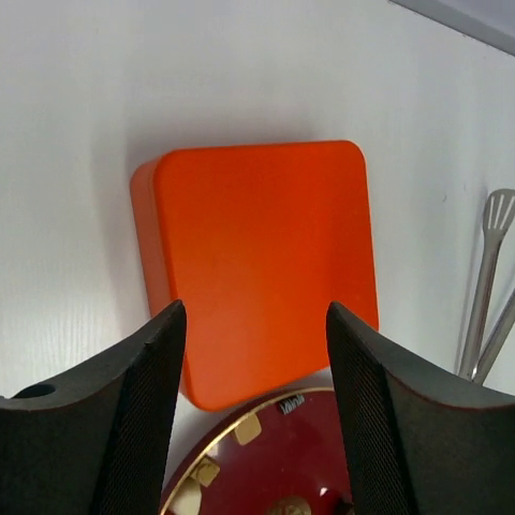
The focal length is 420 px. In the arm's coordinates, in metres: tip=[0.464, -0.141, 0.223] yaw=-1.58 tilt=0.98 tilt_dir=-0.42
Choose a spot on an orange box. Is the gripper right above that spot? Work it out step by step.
Orange box: at (255, 231)
Going straight down, the gripper lands at: (124, 281)
Gap right in the picture: about 0.077 m
Gap up in the picture: about 0.037 m
Picture right, in the arm's axes = (cos(yaw), sin(yaw)) = (cos(-1.58), sin(-1.58)) = (-0.009, -1.000)
Picture up, in the arm's axes = (-sin(yaw), cos(yaw)) = (1.000, -0.009)
Move = gap right * picture right + gap up * picture up = 0.077 * (-0.009, -1.000) + 0.037 * (1.000, -0.009) = (0.036, -0.077) m
New position = tip + move = (0.464, -0.141) + (0.036, -0.077) = (0.500, -0.218) m
Length of the move = sqrt(0.036^2 + (-0.077)^2) = 0.085 m
Lined up (within 0.02 m)? 0.085 >= 0.02, so no
